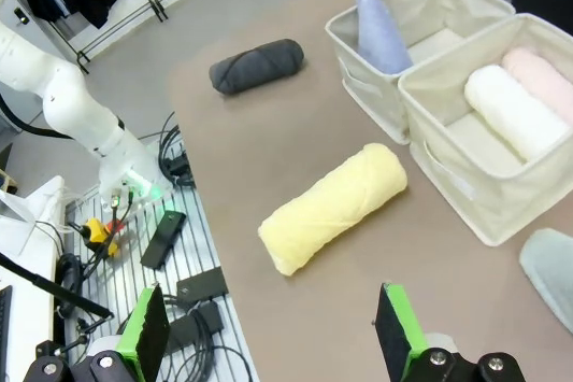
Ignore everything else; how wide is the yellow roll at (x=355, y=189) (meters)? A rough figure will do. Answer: 0.08
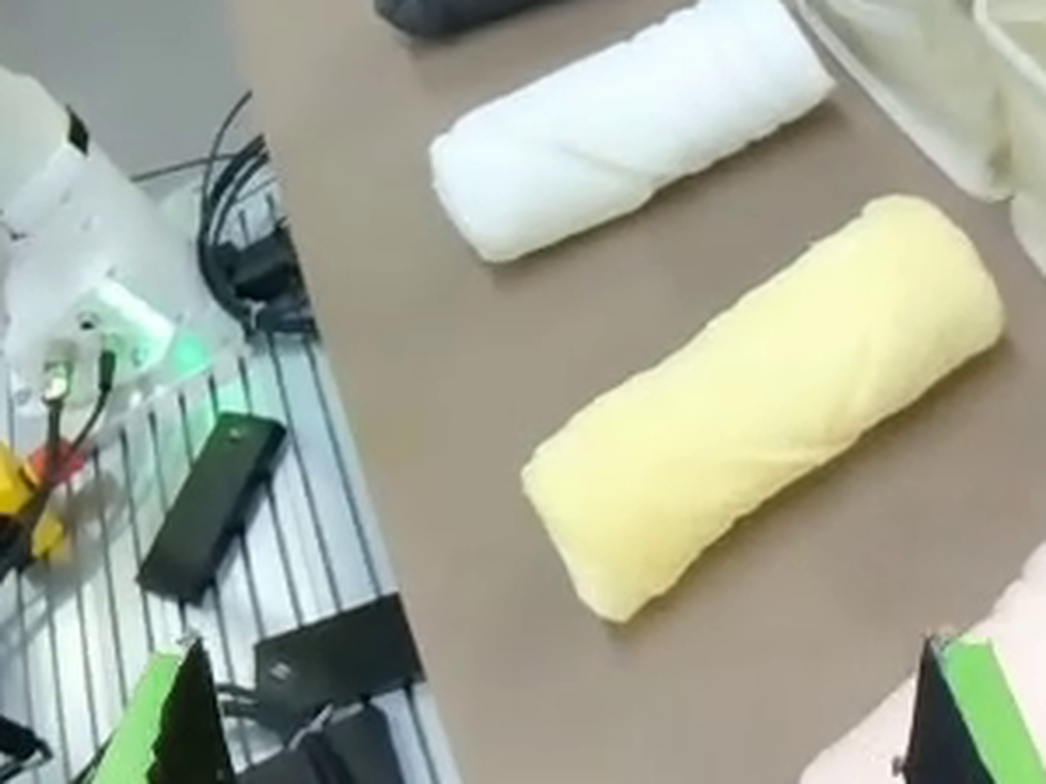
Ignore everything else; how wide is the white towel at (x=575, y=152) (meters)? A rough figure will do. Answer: 0.08
